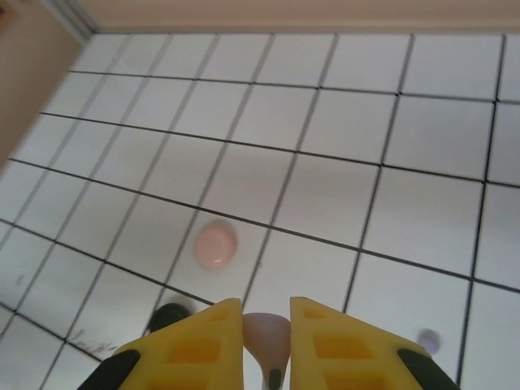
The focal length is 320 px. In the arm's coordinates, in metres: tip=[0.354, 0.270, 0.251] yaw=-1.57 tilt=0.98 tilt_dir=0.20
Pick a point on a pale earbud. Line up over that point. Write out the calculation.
Pale earbud: pixel (264, 336)
Where the gripper would land: (269, 317)
Error right in the image ≈ -0.001 m
Error up in the image ≈ -0.006 m
Image right, in the arm's axes = (cos(yaw), sin(yaw)) = (cos(-1.57), sin(-1.57)) = (0.001, -1.000)
Image up, in the arm's axes = (-sin(yaw), cos(yaw)) = (1.000, 0.001)
Move = error right * image right + error up * image up = -0.001 * (0.001, -1.000) + (-0.006) * (1.000, 0.001) = (-0.006, 0.001) m
Goal = tip + move = (0.354, 0.270) + (-0.006, 0.001) = (0.348, 0.271) m
Distance to move = sqrt((-0.006)^2 + 0.001^2) = 0.006 m
Lined up already (within 0.02 m)? 0.006 < 0.02, so yes
